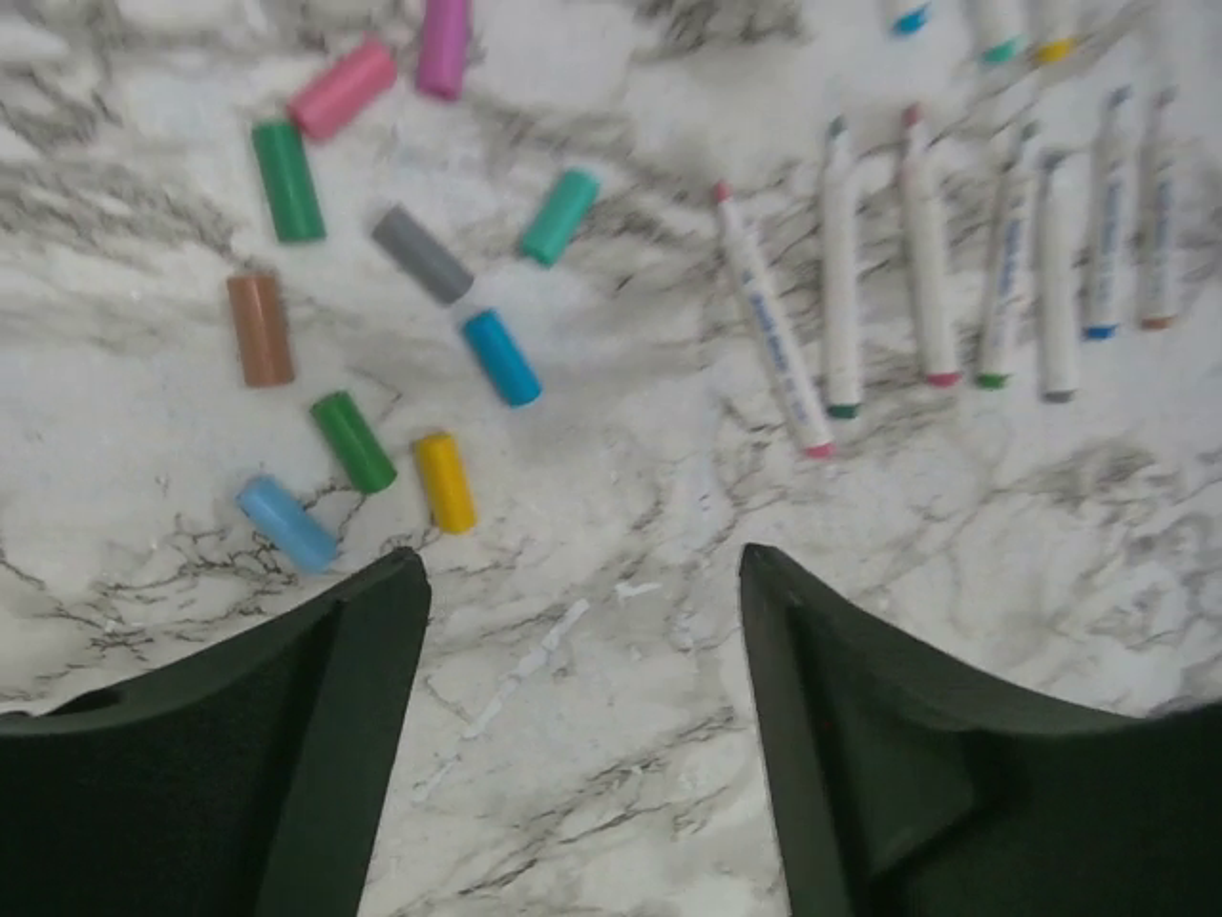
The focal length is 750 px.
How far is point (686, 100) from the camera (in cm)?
25.1
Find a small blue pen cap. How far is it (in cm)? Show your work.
Location: (264, 501)
Endpoints: (246, 484), (327, 565)
Size in the image = √((327 − 246)² + (565 − 484)²) = 115 px
Physical size ≈ 3.2 cm
Distance = focal length × physical size / size in the image = 750 × 3.2 / 115 = 20.9 cm
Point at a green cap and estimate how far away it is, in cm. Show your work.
Location: (554, 228)
Endpoints: (534, 257), (587, 172)
Size in the image = √((587 − 534)² + (257 − 172)²) = 100 px
Physical size ≈ 3.2 cm
Distance = focal length × physical size / size in the image = 750 × 3.2 / 100 = 24.0 cm
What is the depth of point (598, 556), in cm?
27.0
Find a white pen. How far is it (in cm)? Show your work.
Location: (795, 392)
Endpoints: (714, 190), (822, 458)
Size in the image = √((822 − 714)² + (458 − 190)²) = 289 px
Physical size ≈ 10.9 cm
Distance = focal length × physical size / size in the image = 750 × 10.9 / 289 = 28.3 cm
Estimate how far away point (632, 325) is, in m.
0.259
